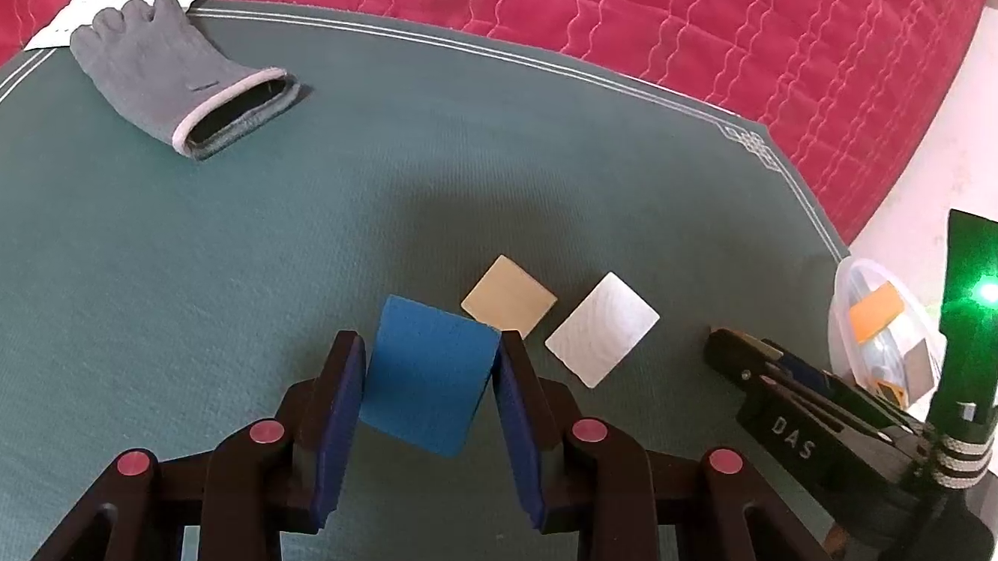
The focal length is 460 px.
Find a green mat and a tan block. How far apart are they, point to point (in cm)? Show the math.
Green mat: pixel (130, 296), depth ≈ 15.6 cm
Tan block: pixel (509, 298), depth ≈ 18.4 cm
Difference in the image plane ≈ 15.3 cm
Depth difference = 18.4 - 15.6 = 2.8 cm
Total distance = √(difference in the image plane² + depth difference²) = √(15.3² + 2.8²) = 15.6 cm
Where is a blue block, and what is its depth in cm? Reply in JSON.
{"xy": [427, 382], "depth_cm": 11.0}
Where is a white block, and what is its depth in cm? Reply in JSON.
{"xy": [603, 330], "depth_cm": 17.8}
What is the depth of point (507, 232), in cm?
23.0
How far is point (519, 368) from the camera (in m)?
0.10
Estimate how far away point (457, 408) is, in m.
0.11
